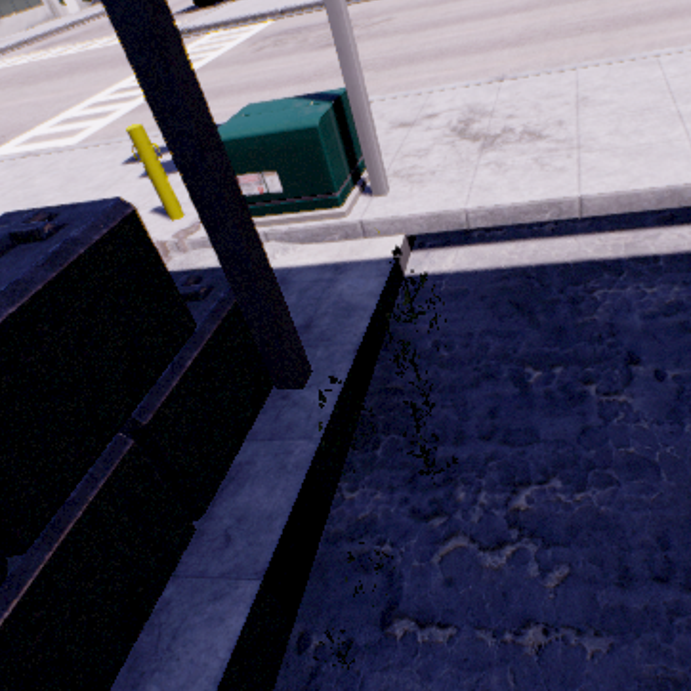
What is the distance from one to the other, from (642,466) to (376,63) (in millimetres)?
13642

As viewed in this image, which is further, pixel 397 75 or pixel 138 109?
pixel 138 109

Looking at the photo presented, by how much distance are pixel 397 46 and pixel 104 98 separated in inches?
359

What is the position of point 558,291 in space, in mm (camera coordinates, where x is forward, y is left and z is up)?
(6144, -2205, 543)

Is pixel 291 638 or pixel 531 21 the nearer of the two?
pixel 291 638

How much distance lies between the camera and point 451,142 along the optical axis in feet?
29.1

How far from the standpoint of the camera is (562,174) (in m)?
7.04

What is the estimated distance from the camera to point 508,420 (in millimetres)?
4969

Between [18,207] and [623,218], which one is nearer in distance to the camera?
[623,218]

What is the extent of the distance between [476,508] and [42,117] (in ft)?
64.6

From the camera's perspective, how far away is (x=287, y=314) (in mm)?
5187

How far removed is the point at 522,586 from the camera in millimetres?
3787

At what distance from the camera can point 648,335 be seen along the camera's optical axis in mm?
5273

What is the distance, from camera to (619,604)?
3.49 meters

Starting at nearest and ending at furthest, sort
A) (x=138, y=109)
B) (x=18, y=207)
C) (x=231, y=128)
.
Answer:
(x=231, y=128)
(x=18, y=207)
(x=138, y=109)

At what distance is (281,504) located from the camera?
14.0ft

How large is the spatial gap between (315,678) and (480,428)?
7.62 feet

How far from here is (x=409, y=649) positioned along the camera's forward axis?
3699 mm

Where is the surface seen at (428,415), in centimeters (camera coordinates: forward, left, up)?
(530, -75, -63)

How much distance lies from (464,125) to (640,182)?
11.7ft

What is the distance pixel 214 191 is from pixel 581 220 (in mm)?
4476

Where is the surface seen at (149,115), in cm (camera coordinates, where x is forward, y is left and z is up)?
(1665, 463, 549)

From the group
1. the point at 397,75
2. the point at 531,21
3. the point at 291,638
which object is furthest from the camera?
the point at 531,21
